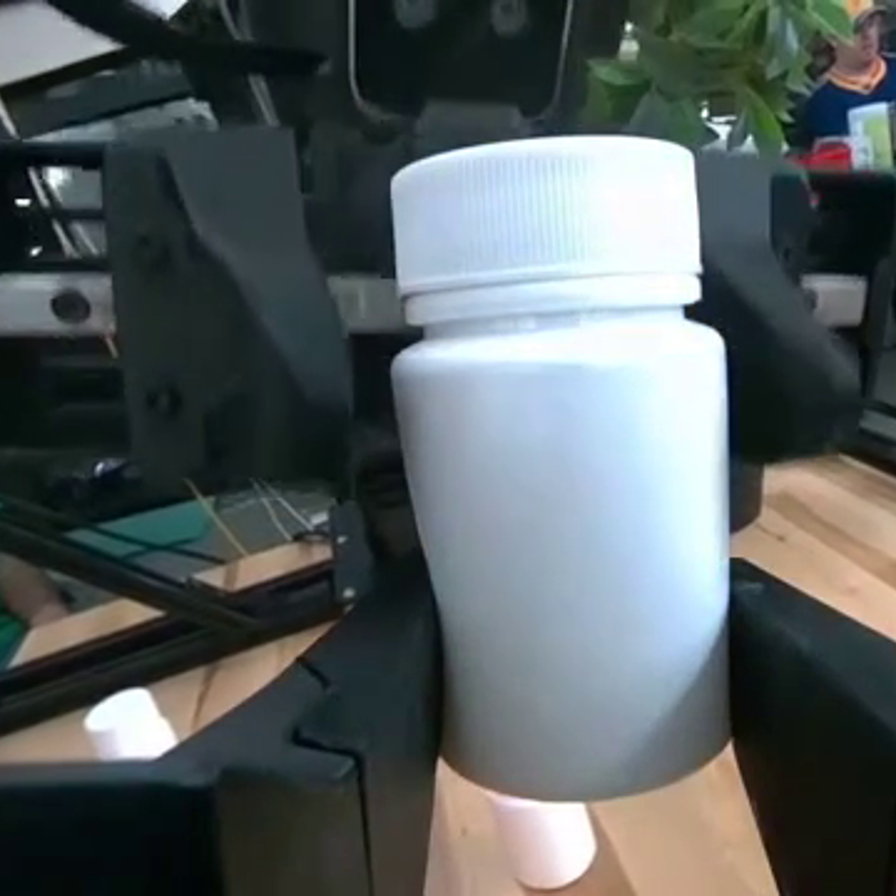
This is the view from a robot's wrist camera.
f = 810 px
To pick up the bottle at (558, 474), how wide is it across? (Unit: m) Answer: Approximately 0.036 meters.
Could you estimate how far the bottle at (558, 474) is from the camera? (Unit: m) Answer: Depth: 0.082 meters.
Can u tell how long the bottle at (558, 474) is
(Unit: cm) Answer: It measures roughly 6.9 centimeters.
